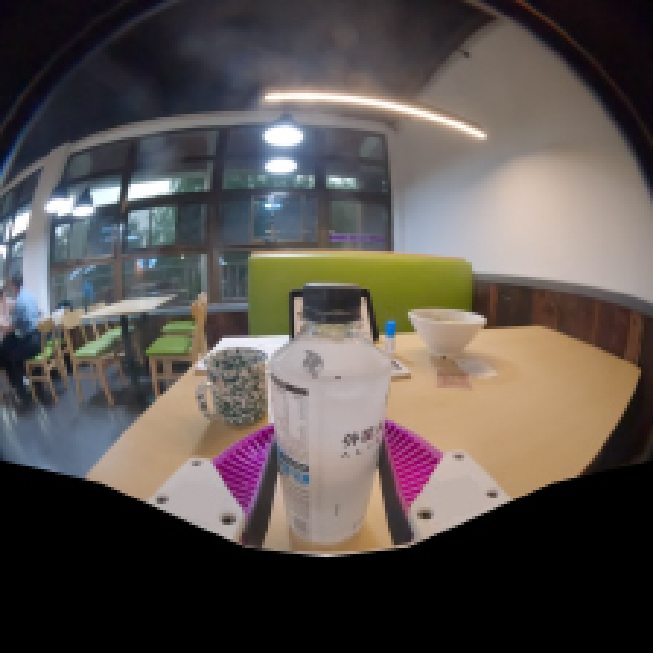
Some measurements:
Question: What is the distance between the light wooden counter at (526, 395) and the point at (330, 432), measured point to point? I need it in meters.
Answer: 0.452

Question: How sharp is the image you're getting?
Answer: Rather soft and low-resolution.

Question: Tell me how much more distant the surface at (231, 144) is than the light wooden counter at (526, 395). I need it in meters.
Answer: 2.003

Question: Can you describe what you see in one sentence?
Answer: My gripper is around a whitish bottle with a black cap at a wooden table in what looks like a restaurant, with a speckled mug, a white bowl and a green bench seat nearby.

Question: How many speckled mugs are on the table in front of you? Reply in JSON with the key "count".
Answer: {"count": 1}

